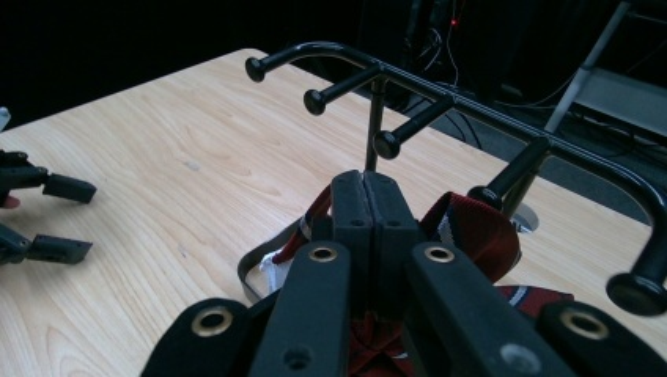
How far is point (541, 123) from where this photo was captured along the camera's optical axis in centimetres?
163.8

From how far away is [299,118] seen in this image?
490mm

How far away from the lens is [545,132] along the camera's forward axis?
140 millimetres

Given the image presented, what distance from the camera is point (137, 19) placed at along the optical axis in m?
0.964

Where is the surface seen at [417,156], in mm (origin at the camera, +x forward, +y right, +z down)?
(435, 108, -41)

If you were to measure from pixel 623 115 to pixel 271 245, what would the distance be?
1.529 m

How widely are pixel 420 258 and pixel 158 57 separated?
1219 millimetres

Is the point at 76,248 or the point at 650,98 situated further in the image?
the point at 650,98

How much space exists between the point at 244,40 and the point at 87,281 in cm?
121.5

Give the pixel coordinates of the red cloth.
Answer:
(472, 228)

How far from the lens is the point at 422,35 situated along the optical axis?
5.513ft

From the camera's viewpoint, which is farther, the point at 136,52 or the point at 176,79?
the point at 136,52

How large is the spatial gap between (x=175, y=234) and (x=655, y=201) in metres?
0.345

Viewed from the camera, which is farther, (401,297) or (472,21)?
(472,21)

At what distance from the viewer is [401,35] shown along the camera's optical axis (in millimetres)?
1437

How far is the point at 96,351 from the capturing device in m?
0.253

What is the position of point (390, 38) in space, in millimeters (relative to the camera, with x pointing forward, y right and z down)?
(1419, 241, -624)

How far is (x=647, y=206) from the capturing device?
117mm
